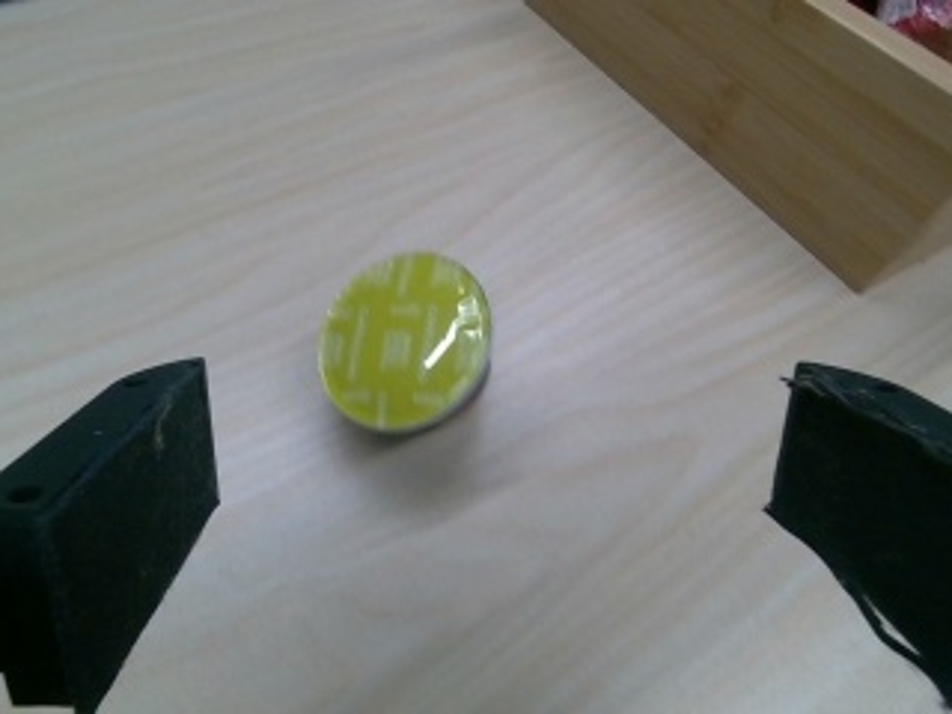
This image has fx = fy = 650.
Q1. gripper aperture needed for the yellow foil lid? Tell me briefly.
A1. Something like 4.9 cm.

